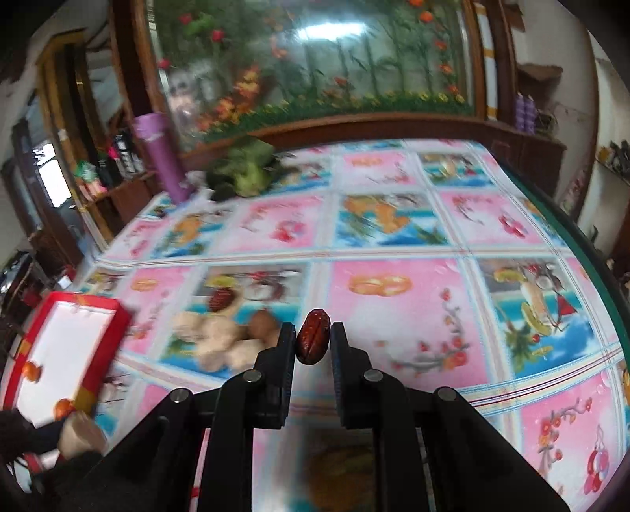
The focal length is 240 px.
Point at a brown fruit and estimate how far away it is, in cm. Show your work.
Pixel: (263, 322)
Edges: (249, 332), (273, 315)
Apparent size = √((273 - 249)² + (332 - 315)²) = 29 px
Real size ≈ 2.2 cm
Distance from the camera = focal length · real size / apparent size = 240 · 2.2 / 29 = 18.2 cm
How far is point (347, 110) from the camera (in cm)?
105.0
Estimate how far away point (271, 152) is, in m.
0.381
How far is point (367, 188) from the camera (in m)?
0.350
